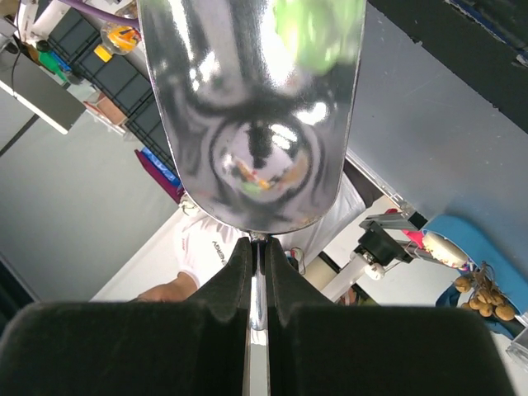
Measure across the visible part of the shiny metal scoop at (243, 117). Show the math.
Physical span ≈ 6.1 cm
Opposite edges: (162, 117), (349, 117)
Apparent span = 349 - 162 = 187 px
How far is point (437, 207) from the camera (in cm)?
54.1
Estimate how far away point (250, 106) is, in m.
0.100
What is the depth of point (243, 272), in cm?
9.8
